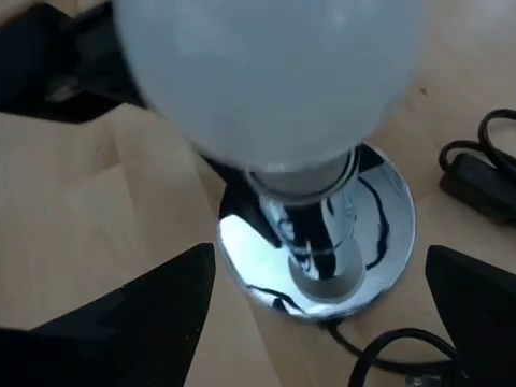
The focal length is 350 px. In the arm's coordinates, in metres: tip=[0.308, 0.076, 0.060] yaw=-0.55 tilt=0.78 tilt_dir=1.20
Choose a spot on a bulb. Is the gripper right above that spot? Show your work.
Bulb: at (290, 53)
Going straight down, the gripper lands at: (330, 280)
Gap right in the image: about 0.001 m
Gap up in the image: about 0.017 m
Image right, in the arm's axes = (cos(yaw), sin(yaw)) = (cos(-0.55), sin(-0.55)) = (0.853, -0.523)
Image up, in the arm's axes = (-sin(yaw), cos(yaw)) = (0.523, 0.853)
Move = gap right * image right + gap up * image up = 0.001 * (0.853, -0.523) + 0.017 * (0.523, 0.853) = (0.010, 0.014) m
Goal = tip + move = (0.308, 0.076) + (0.010, 0.014) = (0.318, 0.090) m
Length of the move = sqrt(0.010^2 + 0.014^2) = 0.017 m
Lined up (within 0.02 m)? 0.017 < 0.02, so yes
